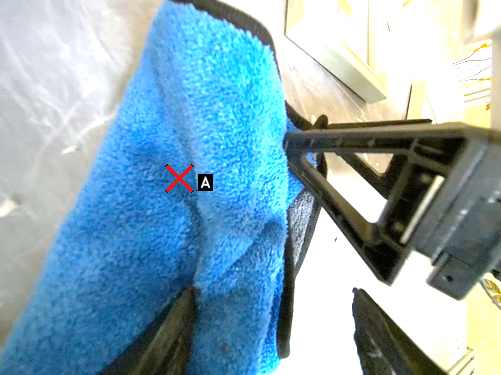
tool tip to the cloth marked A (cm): 6.7
